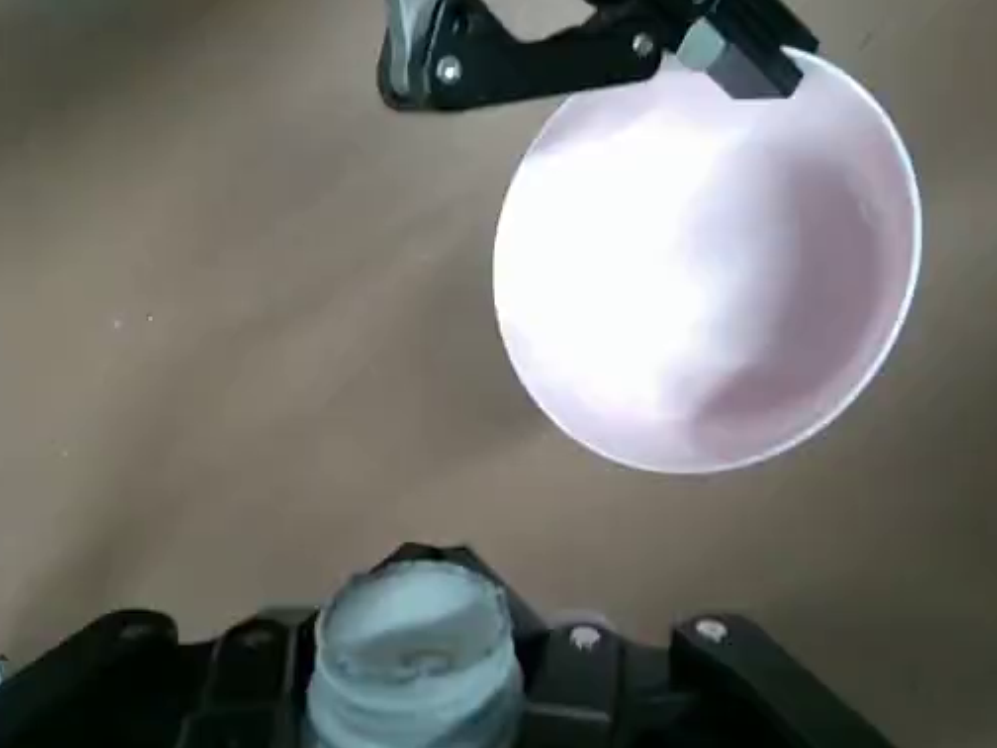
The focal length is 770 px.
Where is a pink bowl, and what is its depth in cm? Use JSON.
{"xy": [705, 264], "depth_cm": 27.1}
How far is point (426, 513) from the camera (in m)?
0.405
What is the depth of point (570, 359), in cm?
26.9
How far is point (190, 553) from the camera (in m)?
0.435
